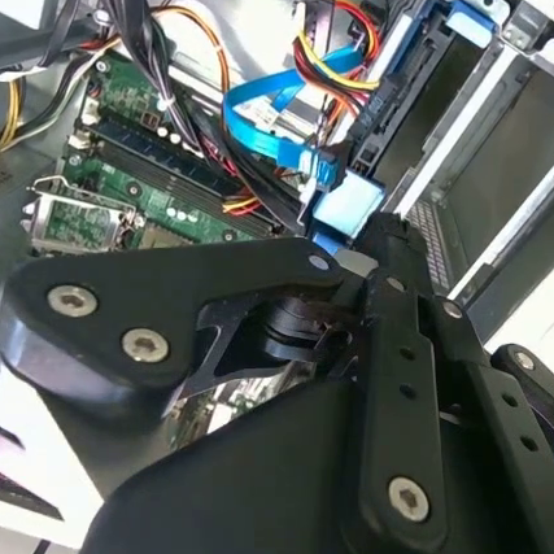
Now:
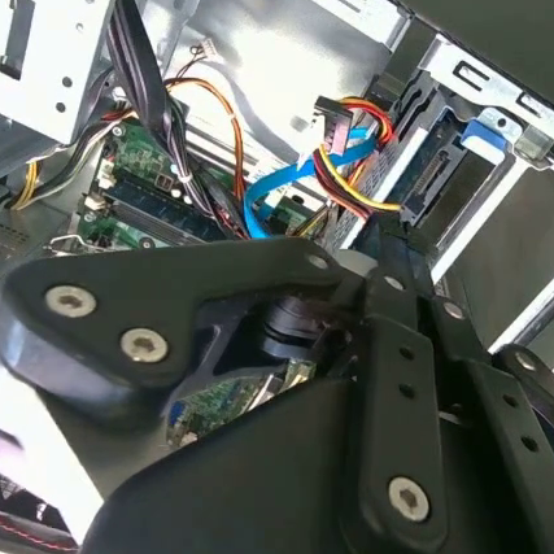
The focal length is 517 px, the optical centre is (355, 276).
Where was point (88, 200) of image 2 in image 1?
[72, 138]
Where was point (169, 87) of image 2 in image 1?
[153, 17]
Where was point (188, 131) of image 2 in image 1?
[174, 67]
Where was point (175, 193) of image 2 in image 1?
[162, 132]
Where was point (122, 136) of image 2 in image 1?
[107, 72]
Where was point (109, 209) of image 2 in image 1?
[94, 149]
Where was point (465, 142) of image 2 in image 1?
[450, 21]
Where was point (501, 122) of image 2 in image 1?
[487, 0]
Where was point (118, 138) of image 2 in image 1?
[103, 74]
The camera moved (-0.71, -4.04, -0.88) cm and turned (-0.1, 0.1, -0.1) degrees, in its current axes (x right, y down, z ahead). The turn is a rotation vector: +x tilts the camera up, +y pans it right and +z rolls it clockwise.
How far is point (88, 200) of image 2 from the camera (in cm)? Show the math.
In image 1: (72, 138)
Lens distortion: small
With the camera's turn undone = (72, 138) rotated by (0.1, -0.1, 0.1) degrees = (71, 136)
Shift in y = 136 - 200 = -64 px
Pixels from centre = 136 - 276 = -140 px
Depth = (focal length × move down - pixels from centre × move ahead) / shift = (517 × (-4.04) - (-140) × (-0.88)) / (-64) = (-2088.68 - 123.2) / (-64) = -2211.88 / (-64) = 34.6 cm
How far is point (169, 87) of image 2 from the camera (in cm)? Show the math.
In image 1: (153, 17)
Lens distortion: small
With the camera's turn undone = (153, 17) rotated by (0.1, -0.1, 0.1) degrees = (152, 15)
Shift in y = 15 - 87 = -72 px
Pixels from centre = 15 - 276 = -261 px
Depth = (focal length × move down - pixels from centre × move ahead) / shift = (517 × (-4.04) - (-261) × (-0.88)) / (-72) = (-2088.68 - 229.68) / (-72) = -2318.36 / (-72) = 32.2 cm
